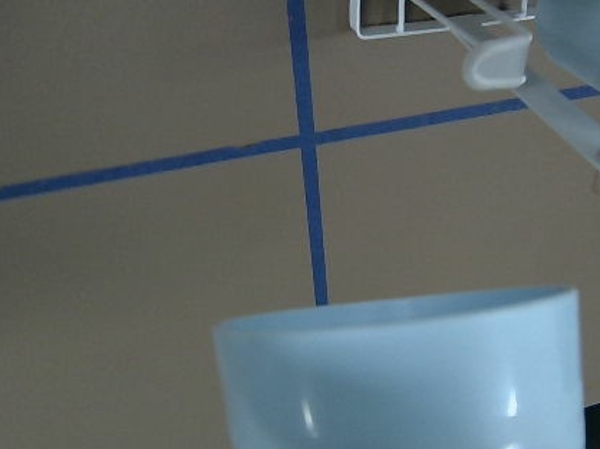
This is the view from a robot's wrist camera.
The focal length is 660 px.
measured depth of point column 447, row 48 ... 40.1 centimeters
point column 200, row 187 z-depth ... 42.5 centimeters
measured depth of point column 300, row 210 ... 45.3 centimeters
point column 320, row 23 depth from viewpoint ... 37.5 centimeters
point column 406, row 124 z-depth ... 42.8 centimeters
